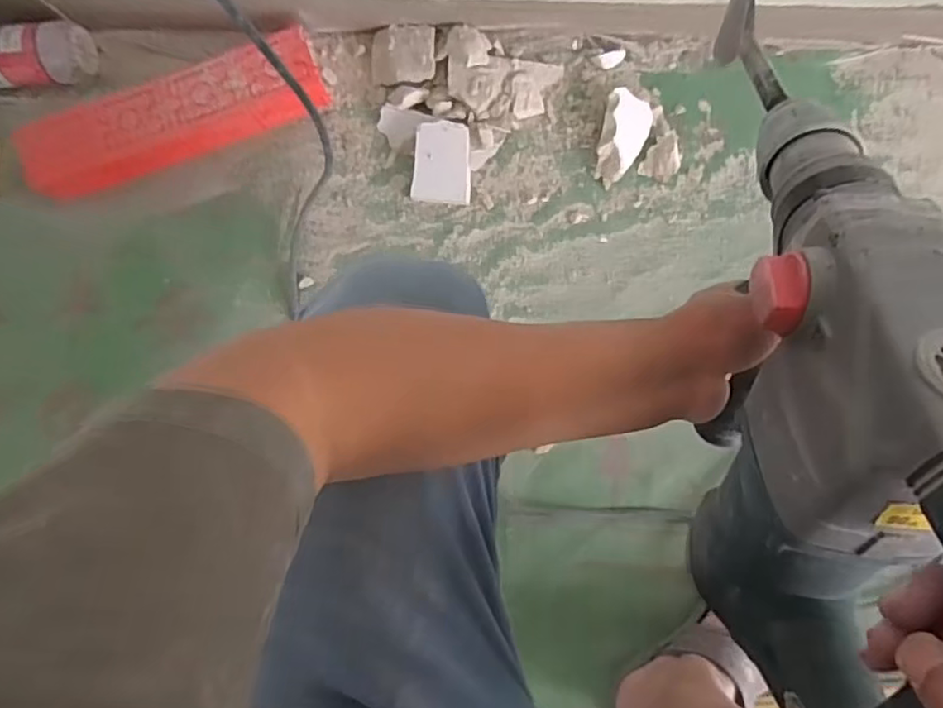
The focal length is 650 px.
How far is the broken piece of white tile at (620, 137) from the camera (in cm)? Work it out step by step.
Opposite edges: (630, 91), (606, 189)
Actual size ≈ 11.7 cm
Apparent size = √((630 − 606)² + (189 − 91)²) = 101 px
Distance from the camera = focal length × actual size ÷ apparent size = 650 × 11.7 ÷ 101 = 75.3 cm
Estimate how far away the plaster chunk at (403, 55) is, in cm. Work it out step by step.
Opposite edges: (371, 55), (435, 55)
Actual size ≈ 7.4 cm
Apparent size = 435 − 371 = 64 px
Distance from the camera = focal length × actual size ÷ apparent size = 650 × 7.4 ÷ 64 = 75.2 cm
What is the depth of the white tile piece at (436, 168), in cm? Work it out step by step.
Opposite edges: (440, 120), (440, 204)
Actual size ≈ 9.7 cm
Apparent size = 204 − 120 = 84 px
Distance from the camera = focal length × actual size ÷ apparent size = 650 × 9.7 ÷ 84 = 75.1 cm
